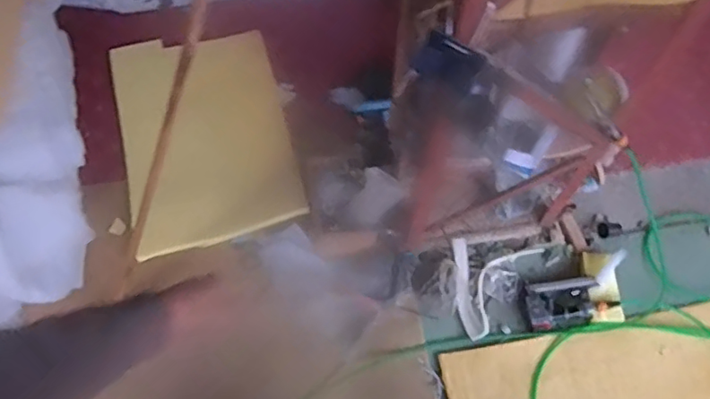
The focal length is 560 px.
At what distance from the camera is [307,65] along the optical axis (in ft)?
6.350

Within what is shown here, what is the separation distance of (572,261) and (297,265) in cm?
76.6

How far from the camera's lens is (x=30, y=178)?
1437 millimetres

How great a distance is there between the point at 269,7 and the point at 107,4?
0.553m

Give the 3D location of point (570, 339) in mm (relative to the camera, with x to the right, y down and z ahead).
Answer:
(577, 376, 1536)

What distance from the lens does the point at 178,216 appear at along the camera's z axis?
63.51 inches

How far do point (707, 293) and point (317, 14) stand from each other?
1.484m

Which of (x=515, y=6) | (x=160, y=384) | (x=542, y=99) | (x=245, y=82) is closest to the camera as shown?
(x=515, y=6)

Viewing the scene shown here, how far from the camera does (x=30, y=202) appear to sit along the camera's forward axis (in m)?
1.399

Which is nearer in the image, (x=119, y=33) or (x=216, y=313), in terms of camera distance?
(x=216, y=313)

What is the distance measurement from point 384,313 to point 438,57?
2.735 feet

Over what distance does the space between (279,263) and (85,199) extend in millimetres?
594

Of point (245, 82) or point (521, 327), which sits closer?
point (521, 327)

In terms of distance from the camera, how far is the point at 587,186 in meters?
1.693

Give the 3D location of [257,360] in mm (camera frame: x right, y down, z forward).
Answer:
(-267, 441, 1527)

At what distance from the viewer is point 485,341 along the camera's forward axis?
60.48 inches

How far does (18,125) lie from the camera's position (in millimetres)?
1429

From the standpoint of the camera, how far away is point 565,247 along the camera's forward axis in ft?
5.246

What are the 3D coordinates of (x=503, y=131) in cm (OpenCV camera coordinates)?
(29.9, -13.8, 115.4)

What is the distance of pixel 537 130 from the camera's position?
3.796ft

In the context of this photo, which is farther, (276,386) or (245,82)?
(245,82)

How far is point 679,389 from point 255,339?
43.63 inches

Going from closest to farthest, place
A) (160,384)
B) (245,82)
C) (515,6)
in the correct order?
1. (515,6)
2. (160,384)
3. (245,82)
